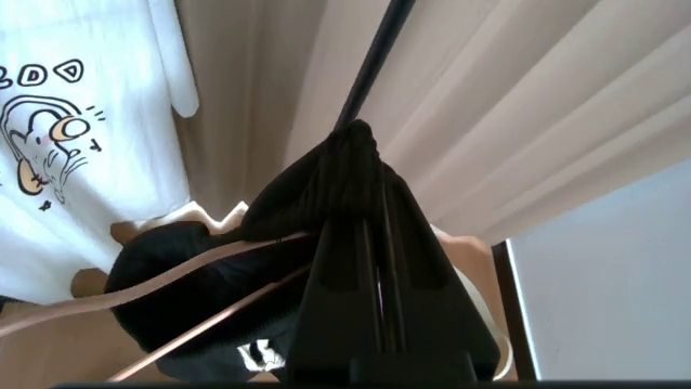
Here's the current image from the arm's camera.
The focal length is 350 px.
Find which of the point at (81, 100) and the point at (412, 103) lies farther from the camera. The point at (412, 103) is farther.
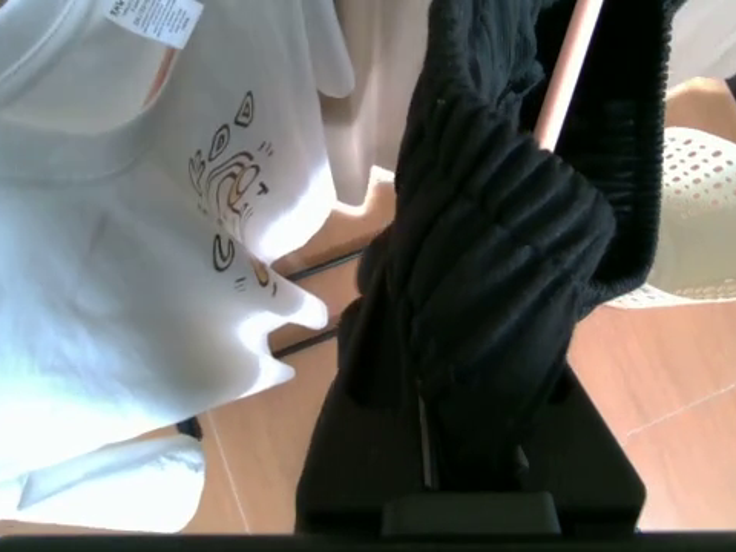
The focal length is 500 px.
Find which of the point at (158, 227) and the point at (704, 414) lies farther from the camera. The point at (704, 414) is farther.
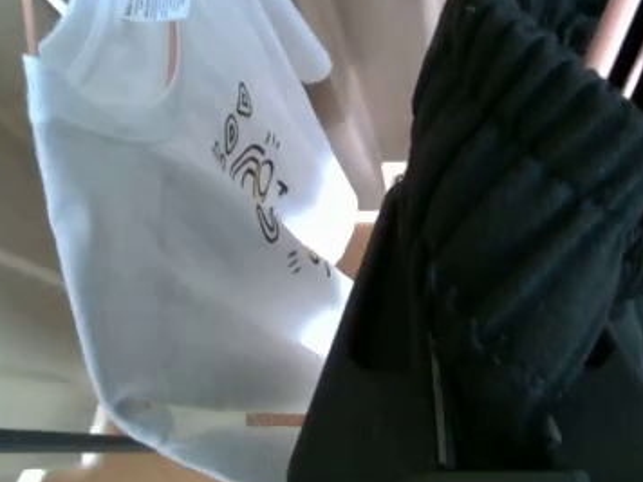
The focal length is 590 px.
Find which of the point at (344, 6) and the point at (56, 114) lies farther from the camera. The point at (344, 6) is farther.
